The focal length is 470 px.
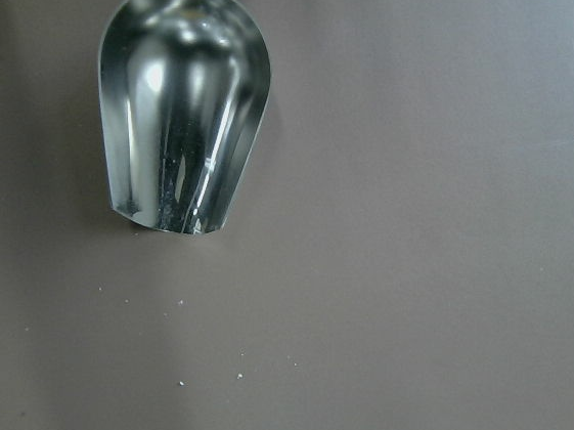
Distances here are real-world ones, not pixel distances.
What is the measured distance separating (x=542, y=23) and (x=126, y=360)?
35.9 centimetres

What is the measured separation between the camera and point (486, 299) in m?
0.327

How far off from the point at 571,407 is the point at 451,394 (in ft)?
0.296

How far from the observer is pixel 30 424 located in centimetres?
31.9

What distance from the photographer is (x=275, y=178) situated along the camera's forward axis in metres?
0.314

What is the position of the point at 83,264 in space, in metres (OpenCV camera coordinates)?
(-0.133, 0.032, 0.312)

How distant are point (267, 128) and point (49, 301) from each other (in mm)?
182

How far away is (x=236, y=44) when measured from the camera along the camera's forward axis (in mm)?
274

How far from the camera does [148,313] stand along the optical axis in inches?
12.48

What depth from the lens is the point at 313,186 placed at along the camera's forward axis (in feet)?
1.033

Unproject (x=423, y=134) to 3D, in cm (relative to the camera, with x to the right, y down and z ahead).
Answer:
(9.1, -5.4, 31.6)

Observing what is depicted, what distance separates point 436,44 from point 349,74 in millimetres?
61

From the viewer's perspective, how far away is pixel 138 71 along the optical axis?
27.4 cm

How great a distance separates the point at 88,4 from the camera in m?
0.299

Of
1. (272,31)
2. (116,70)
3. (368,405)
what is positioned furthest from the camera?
(368,405)

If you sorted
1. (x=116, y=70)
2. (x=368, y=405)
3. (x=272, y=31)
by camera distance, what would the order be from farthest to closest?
(x=368, y=405), (x=272, y=31), (x=116, y=70)

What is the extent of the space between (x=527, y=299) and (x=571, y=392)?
78 millimetres

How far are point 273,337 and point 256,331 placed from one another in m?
0.013

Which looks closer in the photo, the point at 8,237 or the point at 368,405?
the point at 8,237

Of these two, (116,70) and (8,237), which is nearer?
(116,70)

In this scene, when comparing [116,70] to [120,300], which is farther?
[120,300]

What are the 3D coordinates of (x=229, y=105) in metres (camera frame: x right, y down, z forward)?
(-0.035, -0.066, 0.286)

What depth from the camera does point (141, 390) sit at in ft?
1.053
